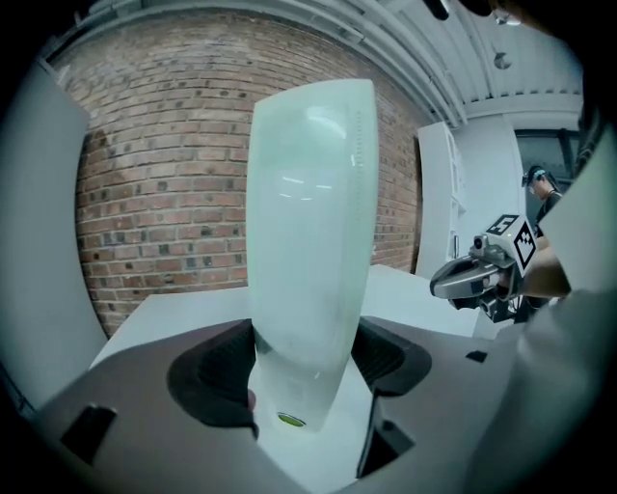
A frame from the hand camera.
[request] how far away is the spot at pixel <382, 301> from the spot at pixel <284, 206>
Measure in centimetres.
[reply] About 54.2 centimetres.
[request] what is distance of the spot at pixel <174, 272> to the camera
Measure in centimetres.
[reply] About 44.9 centimetres.
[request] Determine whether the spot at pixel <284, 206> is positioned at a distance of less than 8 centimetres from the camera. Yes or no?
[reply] Yes.
